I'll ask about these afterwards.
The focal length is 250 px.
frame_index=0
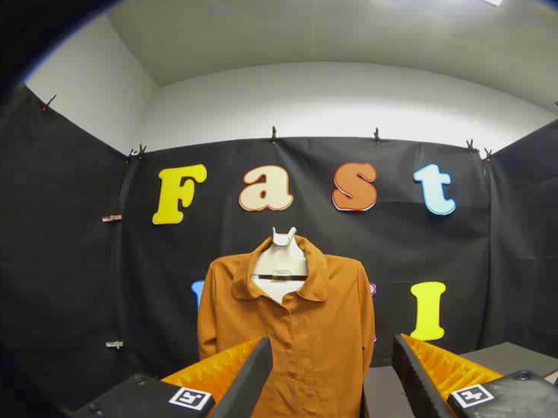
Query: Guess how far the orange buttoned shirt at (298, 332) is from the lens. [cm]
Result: The scene depth at the orange buttoned shirt at (298, 332) is 49.9 cm.
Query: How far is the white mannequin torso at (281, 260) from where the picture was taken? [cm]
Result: The scene depth at the white mannequin torso at (281, 260) is 58.9 cm.
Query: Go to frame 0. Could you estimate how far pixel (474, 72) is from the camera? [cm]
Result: The estimated depth of pixel (474, 72) from the camera is 130.4 cm.
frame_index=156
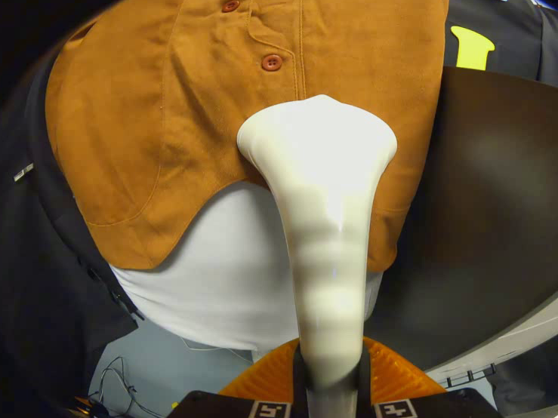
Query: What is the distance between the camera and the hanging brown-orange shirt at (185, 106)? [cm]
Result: The estimated depth of the hanging brown-orange shirt at (185, 106) from the camera is 16.8 cm.
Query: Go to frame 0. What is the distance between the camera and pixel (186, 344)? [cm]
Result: Seen from the camera, pixel (186, 344) lies at a depth of 86.3 cm.
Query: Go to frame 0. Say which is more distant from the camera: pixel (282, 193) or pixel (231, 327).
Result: Between pixel (282, 193) and pixel (231, 327), the object deeper in the scene is pixel (282, 193).
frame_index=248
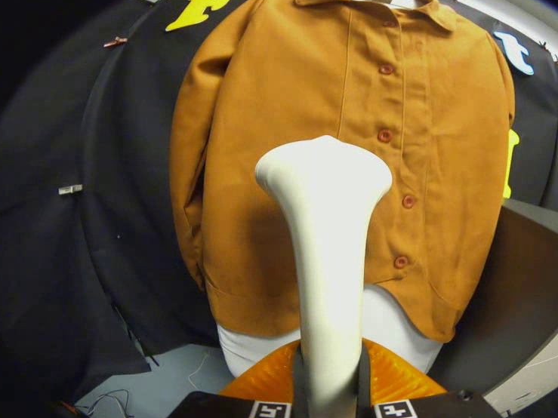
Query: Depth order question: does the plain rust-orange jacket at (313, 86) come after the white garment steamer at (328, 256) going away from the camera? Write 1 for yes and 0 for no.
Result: 1
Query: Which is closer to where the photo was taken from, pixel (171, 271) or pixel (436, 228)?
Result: For pixel (171, 271) versus pixel (436, 228), closer to the camera is pixel (436, 228).
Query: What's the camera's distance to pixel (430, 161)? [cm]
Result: From the viewpoint of this photo, pixel (430, 161) is 22.7 cm away.
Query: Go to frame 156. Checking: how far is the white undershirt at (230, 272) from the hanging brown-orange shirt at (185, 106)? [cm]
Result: The white undershirt at (230, 272) and the hanging brown-orange shirt at (185, 106) sit about 18.1 cm from each other.
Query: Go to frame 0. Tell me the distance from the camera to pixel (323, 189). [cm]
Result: The scene depth at pixel (323, 189) is 105.1 cm.
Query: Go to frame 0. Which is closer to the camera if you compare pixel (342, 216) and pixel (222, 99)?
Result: Between pixel (342, 216) and pixel (222, 99), the one that comes first in depth is pixel (342, 216).
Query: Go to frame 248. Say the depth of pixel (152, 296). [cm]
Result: The distance from the camera to pixel (152, 296) is 88.8 cm.
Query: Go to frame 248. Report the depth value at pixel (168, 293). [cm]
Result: The camera is separated from pixel (168, 293) by 87.0 cm.
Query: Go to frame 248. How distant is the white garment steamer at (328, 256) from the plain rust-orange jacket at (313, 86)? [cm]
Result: Taking depth into account, the plain rust-orange jacket at (313, 86) and the white garment steamer at (328, 256) are 21.3 cm apart.
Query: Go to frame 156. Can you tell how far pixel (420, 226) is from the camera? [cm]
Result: The camera sees pixel (420, 226) at a depth of 19.3 cm.
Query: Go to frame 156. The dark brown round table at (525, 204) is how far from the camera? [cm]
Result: Relative to the camera, the dark brown round table at (525, 204) sits at a depth of 7.6 cm.
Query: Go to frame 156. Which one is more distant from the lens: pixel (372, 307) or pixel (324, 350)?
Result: Between pixel (372, 307) and pixel (324, 350), the more distant from the lens is pixel (372, 307).
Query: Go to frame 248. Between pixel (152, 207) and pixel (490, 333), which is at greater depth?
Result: Seen from the camera, of pixel (152, 207) and pixel (490, 333) the further one is pixel (152, 207).
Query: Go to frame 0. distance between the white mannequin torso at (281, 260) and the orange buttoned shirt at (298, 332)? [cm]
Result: The distance of the white mannequin torso at (281, 260) from the orange buttoned shirt at (298, 332) is about 20.2 cm.
